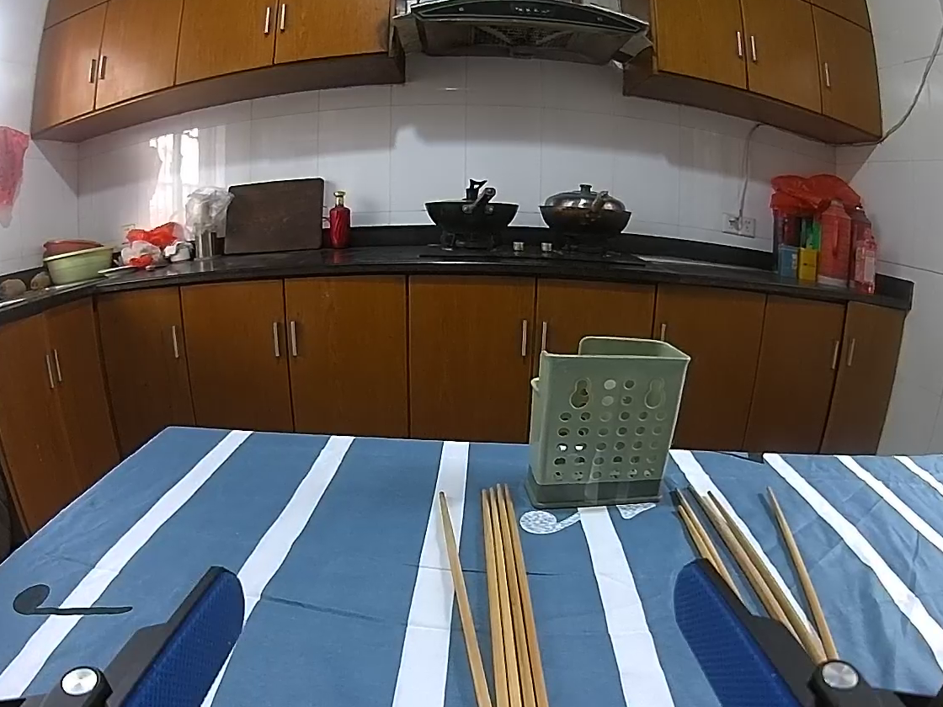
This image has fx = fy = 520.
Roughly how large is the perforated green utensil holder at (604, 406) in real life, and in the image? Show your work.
True span ≈ 15.6 cm
Edge pixels: (603, 504), (612, 338)
Span in the image = √((612 − 603)² + (504 − 338)²) = 166 px
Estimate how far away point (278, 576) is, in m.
0.358
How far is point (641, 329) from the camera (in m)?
1.541
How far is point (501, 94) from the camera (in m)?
1.779
